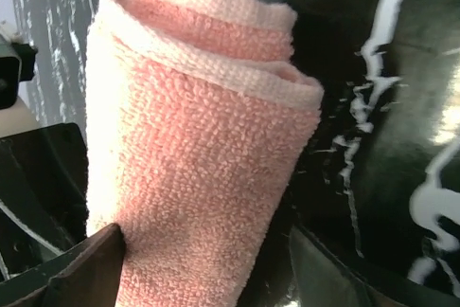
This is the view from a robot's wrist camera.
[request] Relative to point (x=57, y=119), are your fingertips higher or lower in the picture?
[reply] The fingertips are lower in the picture.
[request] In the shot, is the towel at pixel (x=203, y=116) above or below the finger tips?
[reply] In the shot, the towel at pixel (x=203, y=116) is above the finger tips.
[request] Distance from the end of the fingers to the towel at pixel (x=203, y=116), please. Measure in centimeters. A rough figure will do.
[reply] About 6 centimeters from the towel at pixel (x=203, y=116).
